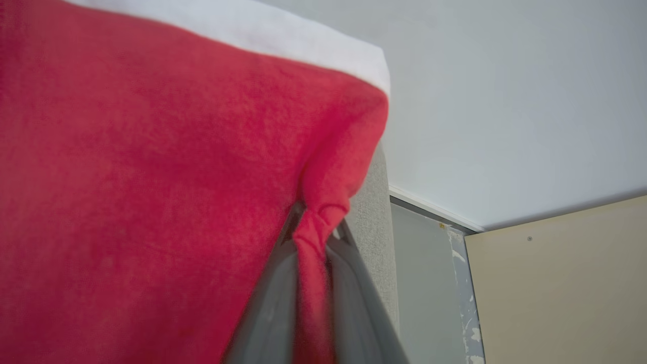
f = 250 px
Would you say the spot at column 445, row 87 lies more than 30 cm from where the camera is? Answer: Yes.
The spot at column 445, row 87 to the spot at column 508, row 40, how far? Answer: Approximately 9.4 cm.
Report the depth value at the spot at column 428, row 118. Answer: Around 43.9 cm.
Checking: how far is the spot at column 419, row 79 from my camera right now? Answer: 37.4 cm from the camera.
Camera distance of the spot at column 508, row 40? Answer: I'd say 31.3 cm.
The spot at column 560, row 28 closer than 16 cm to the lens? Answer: No.
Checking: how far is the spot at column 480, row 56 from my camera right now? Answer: Looks like 33.7 cm.
